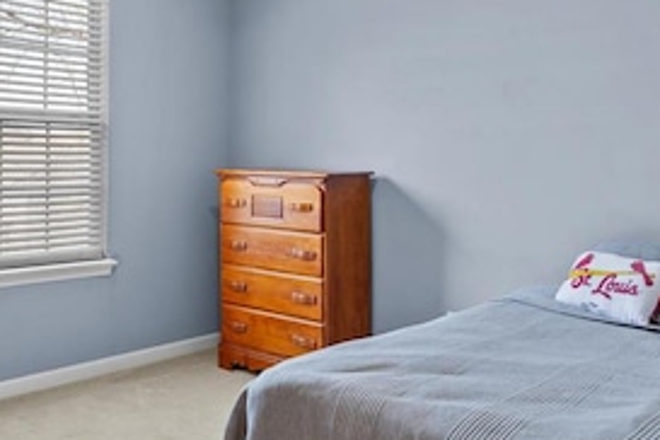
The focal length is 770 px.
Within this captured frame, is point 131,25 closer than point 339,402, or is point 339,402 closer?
point 339,402

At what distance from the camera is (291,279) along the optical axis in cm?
434

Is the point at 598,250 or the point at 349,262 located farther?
the point at 349,262

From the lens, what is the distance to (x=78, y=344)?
165 inches

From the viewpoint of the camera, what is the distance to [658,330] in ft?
9.88

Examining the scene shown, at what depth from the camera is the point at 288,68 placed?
4885mm

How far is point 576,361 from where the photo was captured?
2.46 metres

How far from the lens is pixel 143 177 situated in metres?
4.53

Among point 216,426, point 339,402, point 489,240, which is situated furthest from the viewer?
point 489,240

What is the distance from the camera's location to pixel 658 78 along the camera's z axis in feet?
12.3

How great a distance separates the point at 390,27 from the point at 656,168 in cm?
158

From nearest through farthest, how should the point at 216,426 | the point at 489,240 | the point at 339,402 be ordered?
the point at 339,402 → the point at 216,426 → the point at 489,240

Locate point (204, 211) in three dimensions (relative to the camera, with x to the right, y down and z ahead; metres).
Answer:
(-0.83, -0.06, 4.98)

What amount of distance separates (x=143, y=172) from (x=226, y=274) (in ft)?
2.59

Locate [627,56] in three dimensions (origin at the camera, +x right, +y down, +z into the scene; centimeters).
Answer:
(134, -76, 382)

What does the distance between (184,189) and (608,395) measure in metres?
3.20

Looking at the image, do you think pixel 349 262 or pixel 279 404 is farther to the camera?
pixel 349 262

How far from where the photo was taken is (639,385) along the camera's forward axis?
223cm

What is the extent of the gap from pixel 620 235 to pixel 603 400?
195 cm

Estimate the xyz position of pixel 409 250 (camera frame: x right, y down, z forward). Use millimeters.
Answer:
(419, 163, 4496)

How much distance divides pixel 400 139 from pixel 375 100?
0.91 feet

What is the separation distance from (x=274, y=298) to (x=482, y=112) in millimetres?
1511

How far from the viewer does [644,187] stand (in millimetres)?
3816
